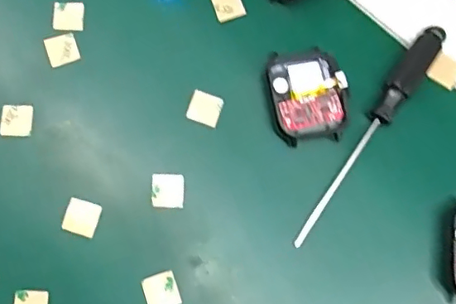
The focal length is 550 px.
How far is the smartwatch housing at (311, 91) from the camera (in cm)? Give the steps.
Opposite edges: (295, 53), (295, 146)
Actual size across the view: about 4.7 cm
Apparent size = 146 - 53 = 93 px
Depth = focal length * actual size / apparent size = 550 * 4.7 / 93 = 27.8 cm
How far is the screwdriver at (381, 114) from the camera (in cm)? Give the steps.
Opposite edges: (445, 33), (294, 241)
Actual size across the view: about 12.8 cm
Apparent size = sqrt((445 - 294)^2 + (241 - 33)^2) = 257 px
Depth = focal length * actual size / apparent size = 550 * 12.8 / 257 = 27.4 cm
